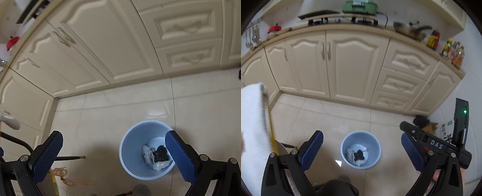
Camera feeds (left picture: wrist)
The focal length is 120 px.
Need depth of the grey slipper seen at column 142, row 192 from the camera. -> 55.8 centimetres
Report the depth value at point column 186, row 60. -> 62.4 centimetres
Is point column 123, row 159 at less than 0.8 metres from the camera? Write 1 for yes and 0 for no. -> 1
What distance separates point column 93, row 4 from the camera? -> 39.3 centimetres
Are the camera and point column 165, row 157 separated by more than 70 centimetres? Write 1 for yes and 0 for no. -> 0
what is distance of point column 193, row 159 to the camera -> 6.6 centimetres
